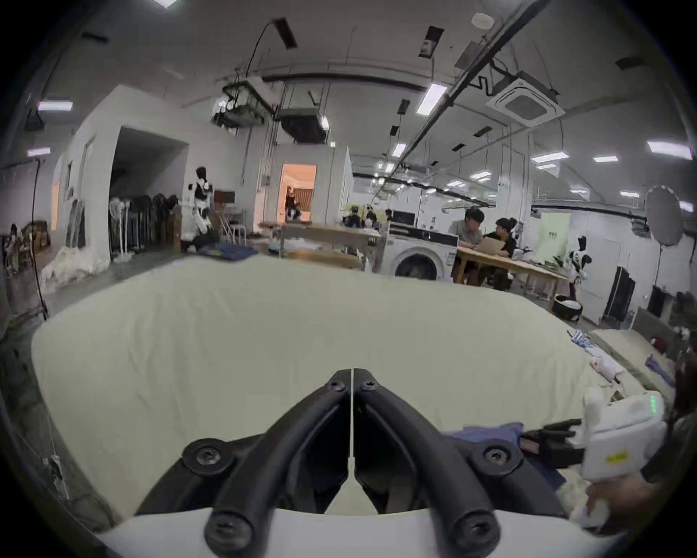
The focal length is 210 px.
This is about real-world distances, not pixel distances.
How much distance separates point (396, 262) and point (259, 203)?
5401 millimetres

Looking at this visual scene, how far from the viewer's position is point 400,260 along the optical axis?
151.1cm

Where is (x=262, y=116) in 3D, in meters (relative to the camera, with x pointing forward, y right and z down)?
(4.268, -2.422, -4.567)

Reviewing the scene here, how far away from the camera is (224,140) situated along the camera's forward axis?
406.4cm

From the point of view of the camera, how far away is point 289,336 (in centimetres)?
40.1

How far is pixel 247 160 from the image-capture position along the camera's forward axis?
15.961 feet

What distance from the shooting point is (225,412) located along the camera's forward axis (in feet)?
0.660

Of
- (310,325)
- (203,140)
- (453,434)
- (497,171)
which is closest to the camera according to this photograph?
(453,434)

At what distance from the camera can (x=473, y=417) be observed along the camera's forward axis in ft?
0.785

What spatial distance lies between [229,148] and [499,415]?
663.3 centimetres

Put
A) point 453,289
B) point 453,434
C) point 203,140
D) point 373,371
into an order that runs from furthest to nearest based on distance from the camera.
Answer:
point 203,140
point 453,289
point 373,371
point 453,434

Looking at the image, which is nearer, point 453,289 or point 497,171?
point 453,289

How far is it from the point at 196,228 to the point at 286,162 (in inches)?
149.95

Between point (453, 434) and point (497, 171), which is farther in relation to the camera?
point (497, 171)

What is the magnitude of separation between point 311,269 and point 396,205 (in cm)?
752.7

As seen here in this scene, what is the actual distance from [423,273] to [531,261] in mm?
4187

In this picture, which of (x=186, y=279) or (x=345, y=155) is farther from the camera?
(x=345, y=155)

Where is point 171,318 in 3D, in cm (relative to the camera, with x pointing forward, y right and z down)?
(34.6, -39.5, 8.7)

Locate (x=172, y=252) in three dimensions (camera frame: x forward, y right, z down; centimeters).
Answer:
(282.3, -317.7, -48.7)

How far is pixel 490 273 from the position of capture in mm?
2188

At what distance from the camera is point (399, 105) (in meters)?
5.136

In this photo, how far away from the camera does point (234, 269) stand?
0.745 m

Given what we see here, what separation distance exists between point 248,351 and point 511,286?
5.178 meters
